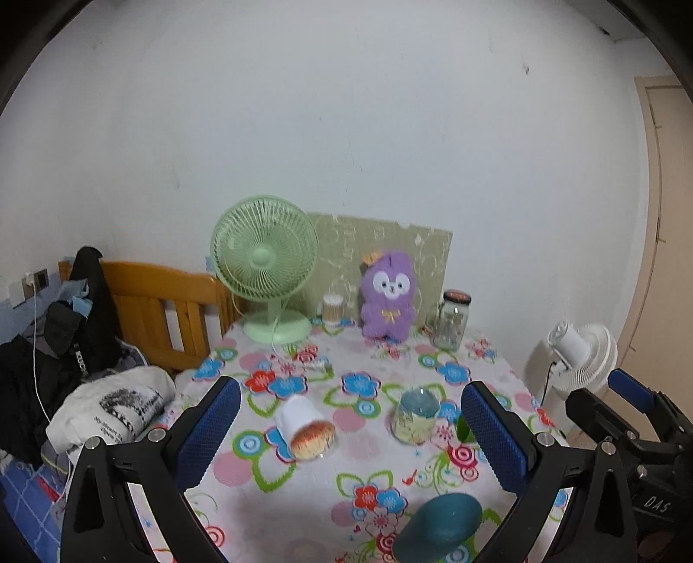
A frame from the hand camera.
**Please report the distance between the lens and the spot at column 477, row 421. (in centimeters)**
9.2 cm

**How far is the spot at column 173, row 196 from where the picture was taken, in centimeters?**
62.4 cm

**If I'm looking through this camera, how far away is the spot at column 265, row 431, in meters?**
0.360 m

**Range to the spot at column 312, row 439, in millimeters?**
354 mm

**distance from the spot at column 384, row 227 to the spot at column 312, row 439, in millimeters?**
540 mm

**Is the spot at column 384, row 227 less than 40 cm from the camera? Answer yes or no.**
no

